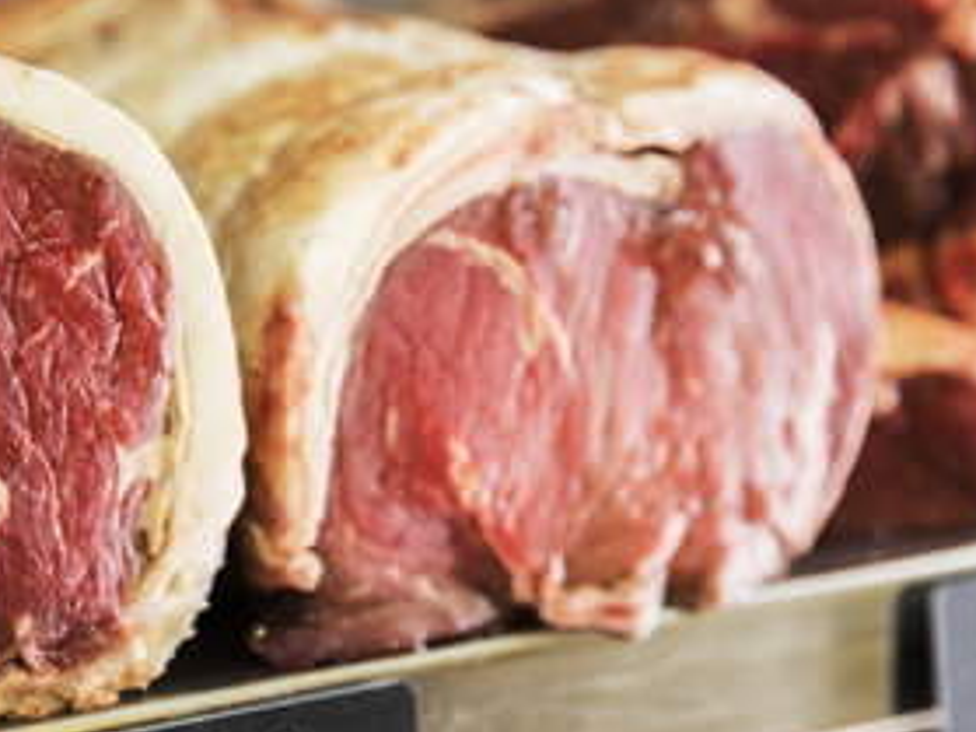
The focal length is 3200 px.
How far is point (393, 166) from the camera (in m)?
0.64
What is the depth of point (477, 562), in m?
0.67
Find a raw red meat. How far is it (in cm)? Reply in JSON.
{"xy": [491, 306], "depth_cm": 65.8}
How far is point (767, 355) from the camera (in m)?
0.69
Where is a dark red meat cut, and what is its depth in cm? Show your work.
Pixel: (589, 404)
Edge pixels: (260, 635), (855, 229)
Apparent size = √((855 − 260)² + (635 − 229)²) = 720 px
Actual size ≈ 15.1 cm
Distance = focal length × actual size ÷ apparent size = 3200 × 15.1 ÷ 720 = 67.1 cm
